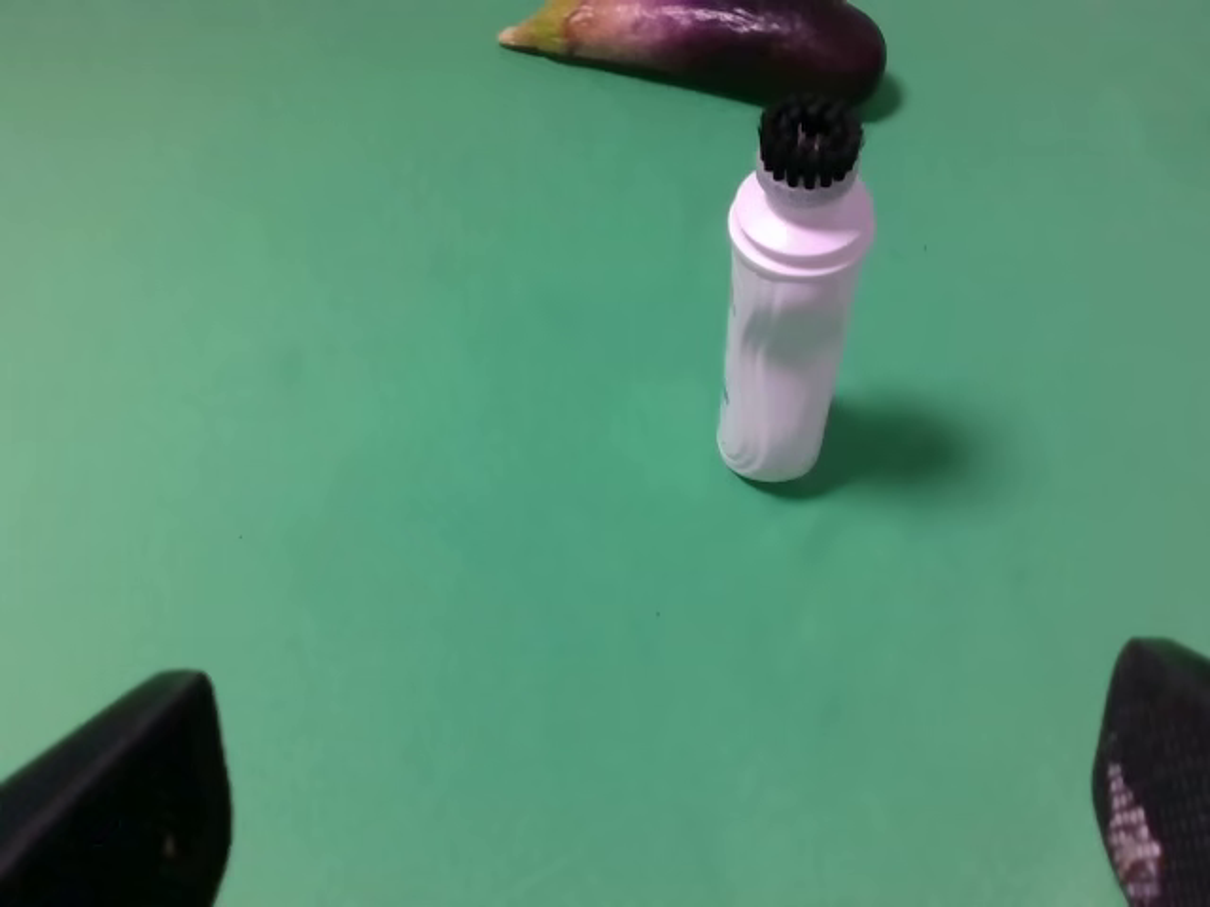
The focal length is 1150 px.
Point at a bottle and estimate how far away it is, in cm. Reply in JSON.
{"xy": [800, 222], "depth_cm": 30.4}
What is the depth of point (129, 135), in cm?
50.1
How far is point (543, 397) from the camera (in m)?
0.430
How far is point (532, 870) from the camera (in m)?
0.331
